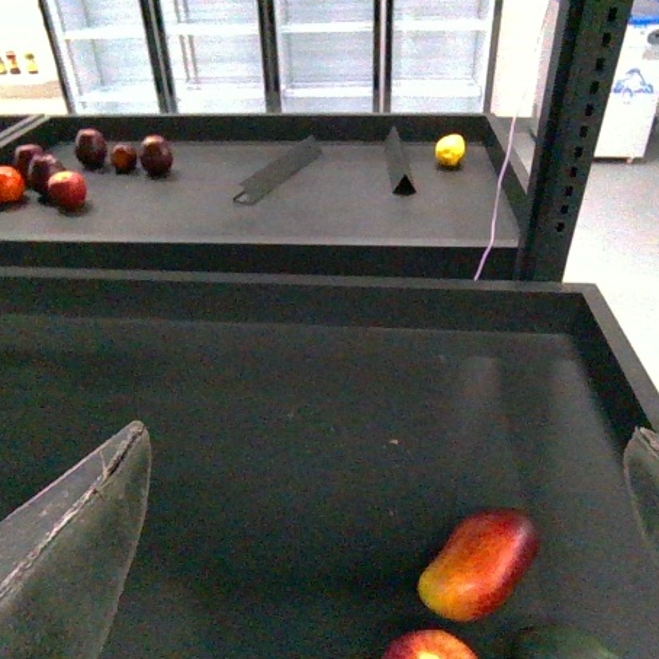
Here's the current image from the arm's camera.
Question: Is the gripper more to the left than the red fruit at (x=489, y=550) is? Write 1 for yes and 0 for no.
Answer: 1

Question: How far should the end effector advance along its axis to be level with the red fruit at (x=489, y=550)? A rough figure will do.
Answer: 0.24 meters

